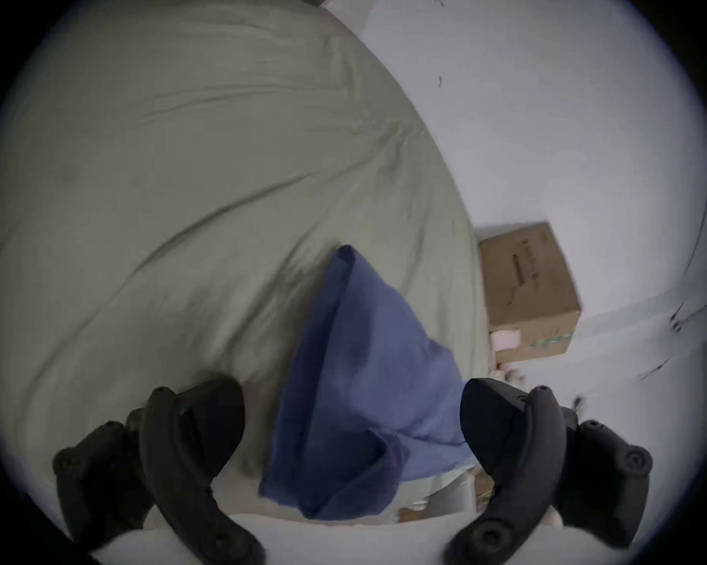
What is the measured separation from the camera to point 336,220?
146mm

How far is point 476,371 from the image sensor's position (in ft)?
1.598

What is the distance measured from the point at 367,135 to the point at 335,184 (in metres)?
0.118

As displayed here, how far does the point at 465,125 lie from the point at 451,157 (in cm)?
18.1

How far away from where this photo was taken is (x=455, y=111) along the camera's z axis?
2.314ft

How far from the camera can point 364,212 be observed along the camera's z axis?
0.579 ft

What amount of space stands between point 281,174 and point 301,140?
40 millimetres

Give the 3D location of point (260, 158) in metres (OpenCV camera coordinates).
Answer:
(-0.051, -0.069, 0.103)

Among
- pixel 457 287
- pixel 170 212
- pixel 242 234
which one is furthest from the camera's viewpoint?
pixel 457 287

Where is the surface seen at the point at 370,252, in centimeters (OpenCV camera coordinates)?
(1.3, -2.4, 17.2)

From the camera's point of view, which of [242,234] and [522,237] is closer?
[242,234]

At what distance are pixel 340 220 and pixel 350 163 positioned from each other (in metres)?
0.067

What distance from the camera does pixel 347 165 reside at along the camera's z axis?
0.566 ft

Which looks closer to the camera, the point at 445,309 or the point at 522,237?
the point at 445,309

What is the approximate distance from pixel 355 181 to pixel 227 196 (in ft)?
0.381

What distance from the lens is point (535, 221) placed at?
97.3 cm

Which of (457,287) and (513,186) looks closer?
(457,287)

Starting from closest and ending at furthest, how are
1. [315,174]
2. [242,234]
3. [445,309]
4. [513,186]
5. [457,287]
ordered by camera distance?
[242,234]
[315,174]
[445,309]
[457,287]
[513,186]

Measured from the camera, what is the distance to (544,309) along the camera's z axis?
754mm

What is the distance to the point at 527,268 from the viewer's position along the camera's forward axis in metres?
0.921

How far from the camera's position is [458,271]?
44.2 centimetres

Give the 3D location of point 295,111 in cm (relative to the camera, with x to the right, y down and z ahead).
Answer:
(-4.3, -12.8, 13.0)

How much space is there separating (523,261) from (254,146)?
1.296 metres
